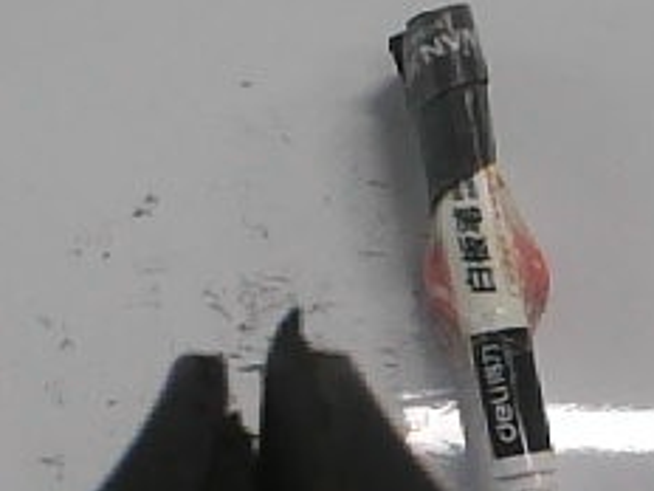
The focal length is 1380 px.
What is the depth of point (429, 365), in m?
0.340
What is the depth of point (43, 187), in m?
0.355
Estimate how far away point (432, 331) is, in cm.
34.2
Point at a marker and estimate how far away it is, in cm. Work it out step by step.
Position in the image: (483, 258)
Edge pixels: (434, 313), (546, 294)
Apparent size = √((546 − 434)² + (313 − 294)²) = 114 px
Actual size ≈ 2.7 cm
Distance from the camera = focal length × actual size ÷ apparent size = 1380 × 2.7 ÷ 114 = 32.7 cm
